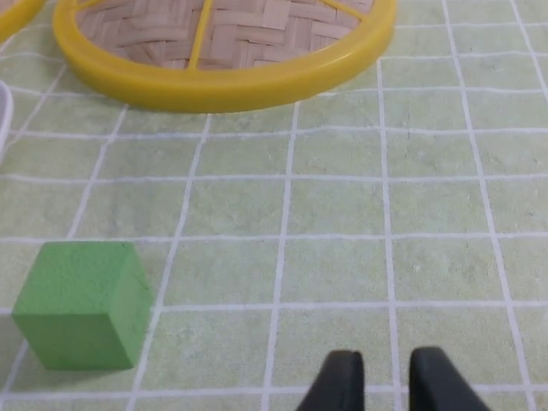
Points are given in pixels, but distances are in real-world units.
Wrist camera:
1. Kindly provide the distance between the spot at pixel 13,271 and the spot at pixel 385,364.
16.0 cm
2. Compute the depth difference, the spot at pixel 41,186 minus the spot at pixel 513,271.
6.7 cm
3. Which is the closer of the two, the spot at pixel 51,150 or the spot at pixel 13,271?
the spot at pixel 13,271
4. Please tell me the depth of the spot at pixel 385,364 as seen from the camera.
23.5 cm
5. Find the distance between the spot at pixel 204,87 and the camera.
35.4 cm
